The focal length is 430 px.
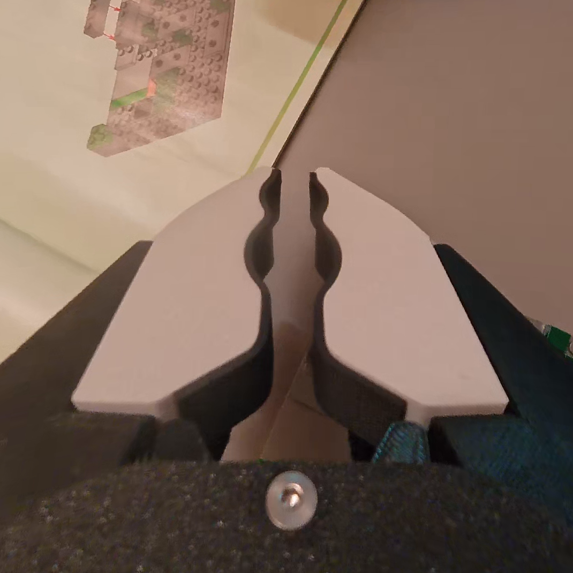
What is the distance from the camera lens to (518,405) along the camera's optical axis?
68 mm

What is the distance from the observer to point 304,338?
0.178 metres

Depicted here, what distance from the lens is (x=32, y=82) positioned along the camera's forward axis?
184mm

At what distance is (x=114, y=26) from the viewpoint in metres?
0.183

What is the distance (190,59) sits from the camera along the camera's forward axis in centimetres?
18.0

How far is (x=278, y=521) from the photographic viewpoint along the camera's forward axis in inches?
2.20

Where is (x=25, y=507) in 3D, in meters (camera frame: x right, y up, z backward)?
(-0.031, -0.025, -0.058)

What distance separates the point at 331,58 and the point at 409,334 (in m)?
0.149

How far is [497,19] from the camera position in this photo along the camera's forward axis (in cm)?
17.5

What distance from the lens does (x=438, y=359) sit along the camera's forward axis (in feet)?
0.240

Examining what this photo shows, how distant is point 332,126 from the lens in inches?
7.08

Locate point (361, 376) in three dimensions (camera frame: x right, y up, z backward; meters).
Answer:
(0.012, -0.013, -0.071)

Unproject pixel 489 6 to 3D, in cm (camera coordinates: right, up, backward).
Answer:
(9.4, 13.0, -17.5)
